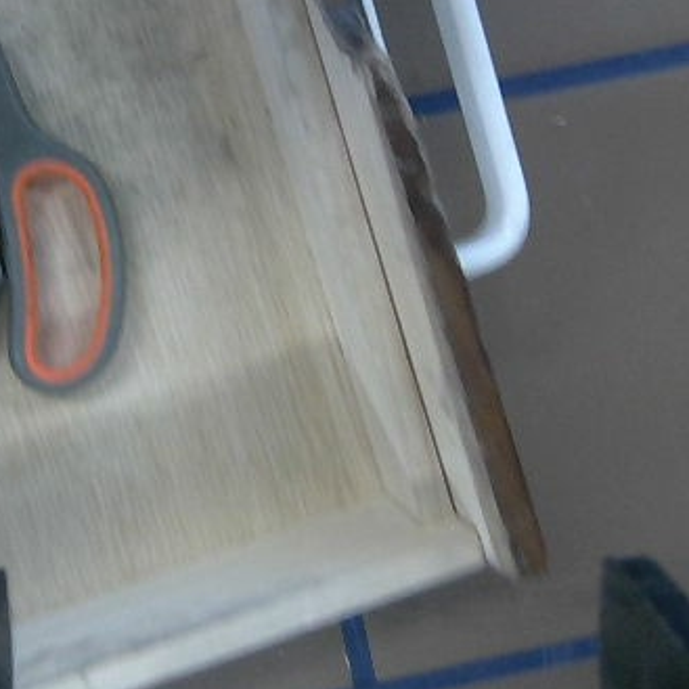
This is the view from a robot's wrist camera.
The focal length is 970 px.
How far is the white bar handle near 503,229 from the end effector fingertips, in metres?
The separation between the fingertips and the white bar handle near 503,229 measures 0.145 m.

